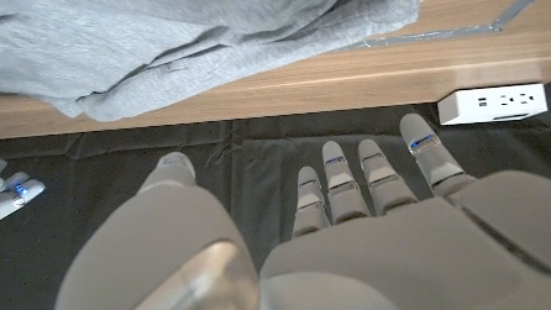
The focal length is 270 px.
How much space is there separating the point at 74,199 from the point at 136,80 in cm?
46.4

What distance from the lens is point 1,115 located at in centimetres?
50.8

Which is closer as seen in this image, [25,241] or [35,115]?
[35,115]

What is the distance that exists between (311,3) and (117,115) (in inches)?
13.06

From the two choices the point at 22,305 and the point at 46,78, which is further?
the point at 22,305

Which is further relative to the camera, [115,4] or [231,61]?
[231,61]

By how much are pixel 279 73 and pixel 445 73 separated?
0.256m

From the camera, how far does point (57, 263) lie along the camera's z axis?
2.033 feet

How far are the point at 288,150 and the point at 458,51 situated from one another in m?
0.333

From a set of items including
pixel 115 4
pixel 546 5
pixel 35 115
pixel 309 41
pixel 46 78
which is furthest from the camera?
pixel 35 115

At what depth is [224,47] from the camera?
0.850 feet

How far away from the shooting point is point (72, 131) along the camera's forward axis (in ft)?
2.136

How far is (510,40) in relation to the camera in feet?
1.088

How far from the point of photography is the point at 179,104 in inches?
19.42

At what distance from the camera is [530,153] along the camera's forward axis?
1.737 ft

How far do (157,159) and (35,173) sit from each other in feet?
1.065

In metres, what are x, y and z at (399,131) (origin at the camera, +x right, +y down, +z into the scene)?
(0.254, -0.044, 0.565)

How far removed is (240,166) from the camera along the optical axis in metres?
0.597

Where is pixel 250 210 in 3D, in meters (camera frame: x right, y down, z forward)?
(-0.054, 0.109, 0.579)

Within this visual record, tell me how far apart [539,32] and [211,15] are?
0.376m

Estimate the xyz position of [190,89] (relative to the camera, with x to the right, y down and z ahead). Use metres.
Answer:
(-0.102, -0.072, 0.329)

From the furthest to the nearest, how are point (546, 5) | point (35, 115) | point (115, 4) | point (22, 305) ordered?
point (22, 305)
point (35, 115)
point (546, 5)
point (115, 4)

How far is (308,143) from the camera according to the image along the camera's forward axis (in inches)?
23.08
